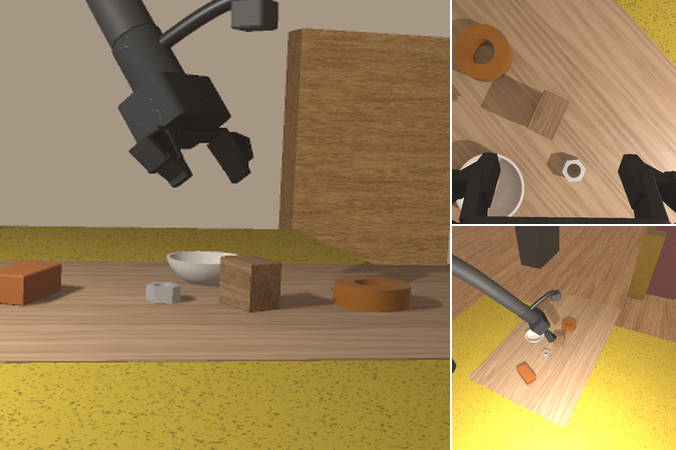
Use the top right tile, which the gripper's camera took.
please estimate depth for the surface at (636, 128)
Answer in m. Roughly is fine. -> about 0.24 m
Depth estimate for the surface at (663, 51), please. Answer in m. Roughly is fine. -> about 0.25 m
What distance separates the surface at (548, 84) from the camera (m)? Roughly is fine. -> about 0.23 m
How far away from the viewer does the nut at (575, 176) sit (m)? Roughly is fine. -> about 0.22 m
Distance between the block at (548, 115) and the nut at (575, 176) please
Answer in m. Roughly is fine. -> about 0.09 m
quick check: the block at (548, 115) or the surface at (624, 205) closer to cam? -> the block at (548, 115)
